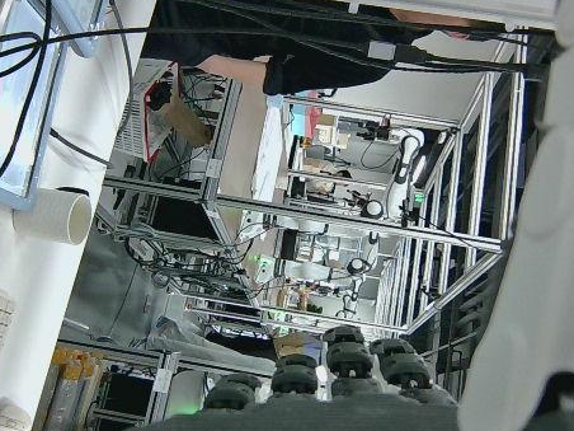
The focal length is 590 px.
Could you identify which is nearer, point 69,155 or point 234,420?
point 234,420

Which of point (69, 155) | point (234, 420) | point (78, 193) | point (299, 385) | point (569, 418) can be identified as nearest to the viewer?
point (569, 418)

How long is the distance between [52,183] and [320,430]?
40.50 inches

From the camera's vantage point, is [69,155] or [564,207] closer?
[564,207]

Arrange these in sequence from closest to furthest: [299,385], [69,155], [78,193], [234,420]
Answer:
[234,420]
[299,385]
[78,193]
[69,155]

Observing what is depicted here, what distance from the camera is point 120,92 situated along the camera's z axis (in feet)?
4.182

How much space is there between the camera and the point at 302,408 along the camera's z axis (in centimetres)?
11.6

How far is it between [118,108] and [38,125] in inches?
14.48

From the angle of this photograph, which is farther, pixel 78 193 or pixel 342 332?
pixel 78 193

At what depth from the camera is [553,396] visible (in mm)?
82

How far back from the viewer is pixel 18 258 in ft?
3.175

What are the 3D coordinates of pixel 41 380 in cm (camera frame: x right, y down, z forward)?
(-46.5, 31.3, 110.9)

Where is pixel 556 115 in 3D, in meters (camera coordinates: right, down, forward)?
(0.046, -0.017, 0.100)

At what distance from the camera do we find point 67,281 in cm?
115.5

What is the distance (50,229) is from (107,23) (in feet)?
1.302

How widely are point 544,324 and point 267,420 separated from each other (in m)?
0.055

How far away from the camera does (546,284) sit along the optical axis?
8.5 centimetres

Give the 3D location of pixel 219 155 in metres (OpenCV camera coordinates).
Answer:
(-0.273, -0.239, 2.383)

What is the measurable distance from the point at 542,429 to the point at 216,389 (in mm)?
116

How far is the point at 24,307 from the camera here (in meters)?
1.015

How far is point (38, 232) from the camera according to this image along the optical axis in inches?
37.20

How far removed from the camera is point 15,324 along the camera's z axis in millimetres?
994

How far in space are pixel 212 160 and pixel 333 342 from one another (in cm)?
220.2
